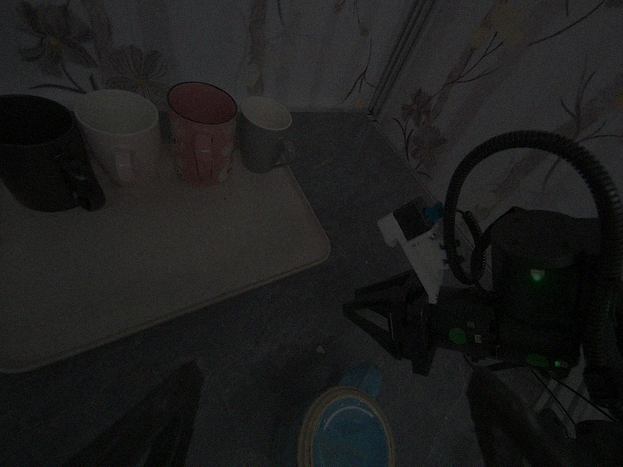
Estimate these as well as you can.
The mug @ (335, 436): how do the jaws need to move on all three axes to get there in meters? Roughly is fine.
right: 0.00 m, down: 0.14 m, forward: 0.06 m
